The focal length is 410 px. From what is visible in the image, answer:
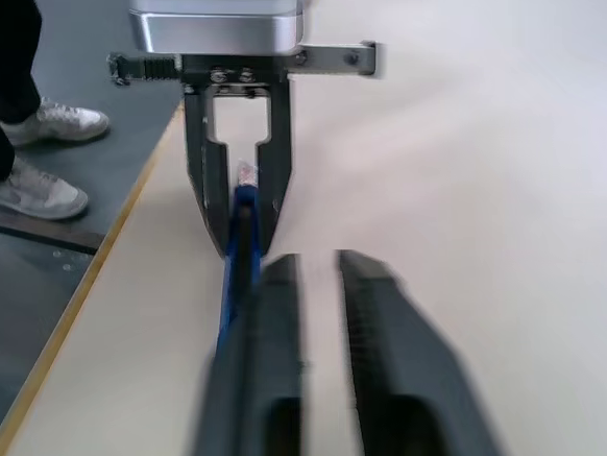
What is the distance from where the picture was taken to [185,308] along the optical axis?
0.531ft

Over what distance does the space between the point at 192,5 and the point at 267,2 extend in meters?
0.02

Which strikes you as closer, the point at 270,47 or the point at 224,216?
the point at 270,47

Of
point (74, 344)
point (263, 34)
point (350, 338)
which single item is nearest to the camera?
point (350, 338)

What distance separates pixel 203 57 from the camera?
0.14 m

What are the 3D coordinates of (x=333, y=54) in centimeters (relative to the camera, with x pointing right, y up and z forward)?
(1.1, 6.7, 16.0)

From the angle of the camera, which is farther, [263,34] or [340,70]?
[340,70]

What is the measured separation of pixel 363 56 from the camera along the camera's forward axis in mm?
163

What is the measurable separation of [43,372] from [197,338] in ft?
0.18

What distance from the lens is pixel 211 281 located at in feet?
0.55

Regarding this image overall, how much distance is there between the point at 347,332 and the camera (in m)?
0.08

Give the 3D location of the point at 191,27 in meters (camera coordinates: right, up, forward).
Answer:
(-0.029, 0.051, 0.104)

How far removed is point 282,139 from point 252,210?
0.03 metres

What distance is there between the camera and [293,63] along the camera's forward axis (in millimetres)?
156

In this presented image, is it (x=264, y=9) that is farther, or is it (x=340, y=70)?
(x=340, y=70)

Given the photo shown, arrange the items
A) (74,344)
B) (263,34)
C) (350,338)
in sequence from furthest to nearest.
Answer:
(74,344) > (263,34) > (350,338)

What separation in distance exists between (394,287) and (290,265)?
0.94 inches

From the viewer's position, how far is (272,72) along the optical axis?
5.91 inches

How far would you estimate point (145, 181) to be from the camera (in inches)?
7.49

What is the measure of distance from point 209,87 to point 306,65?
0.123 ft

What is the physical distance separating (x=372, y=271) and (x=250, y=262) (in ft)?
0.29

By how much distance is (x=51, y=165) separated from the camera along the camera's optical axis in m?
1.13

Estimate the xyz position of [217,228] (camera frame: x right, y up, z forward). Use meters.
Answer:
(-0.035, 0.000, 0.165)
